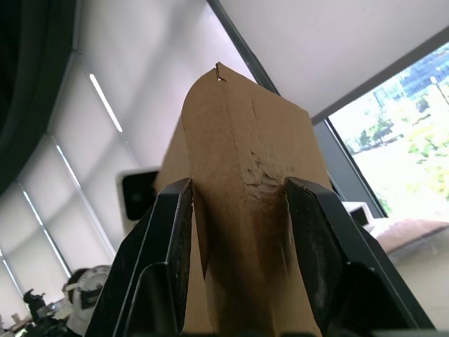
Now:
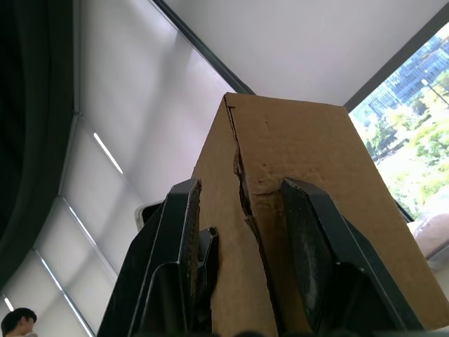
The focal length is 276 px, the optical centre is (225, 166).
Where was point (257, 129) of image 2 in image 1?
moved
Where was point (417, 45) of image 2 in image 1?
[436, 46]
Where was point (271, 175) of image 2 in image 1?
moved
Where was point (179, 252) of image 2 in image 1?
on the gripper
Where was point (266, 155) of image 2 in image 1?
moved
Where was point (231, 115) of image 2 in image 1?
moved
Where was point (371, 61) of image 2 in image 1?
[386, 52]
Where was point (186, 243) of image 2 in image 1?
on the gripper
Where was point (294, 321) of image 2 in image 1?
on the gripper
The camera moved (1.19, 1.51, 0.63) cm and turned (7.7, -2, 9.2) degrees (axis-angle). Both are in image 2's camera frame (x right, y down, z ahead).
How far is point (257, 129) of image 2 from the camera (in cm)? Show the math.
Same point in image 1: it moved, so can't triangulate
Depth by eye ≈ 11.5 cm
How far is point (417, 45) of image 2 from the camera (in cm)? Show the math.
Same point in image 1: (436, 46)
Lens distortion: small
With the camera's turn undone = (436, 46) rotated by (-7.7, 2, -9.2) degrees = (421, 54)
Shift in y = 54 − 45 = 9 px, too small to triangulate
Depth by eye ≈ 69.1 cm
